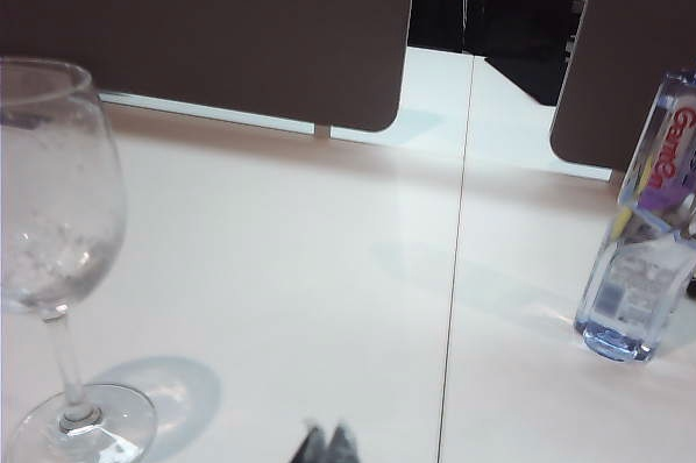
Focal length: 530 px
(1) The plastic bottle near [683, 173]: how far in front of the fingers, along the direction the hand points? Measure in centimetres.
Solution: 23.4
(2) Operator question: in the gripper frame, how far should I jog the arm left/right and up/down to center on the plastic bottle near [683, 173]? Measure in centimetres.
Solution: 18.8 right; 5.7 down
